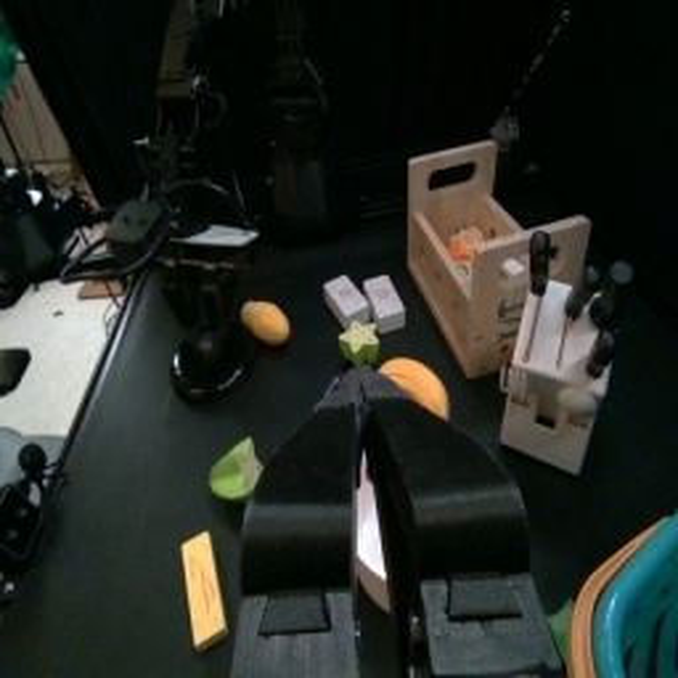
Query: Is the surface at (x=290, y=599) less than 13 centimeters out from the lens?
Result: yes
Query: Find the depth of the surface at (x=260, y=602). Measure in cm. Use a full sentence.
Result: Looking through the camera, the surface at (x=260, y=602) is about 7.1 centimeters away.
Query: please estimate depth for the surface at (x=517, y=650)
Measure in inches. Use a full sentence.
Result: In this image, the depth of the surface at (x=517, y=650) is roughly 2.6 inches.
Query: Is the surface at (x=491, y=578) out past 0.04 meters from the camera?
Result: yes
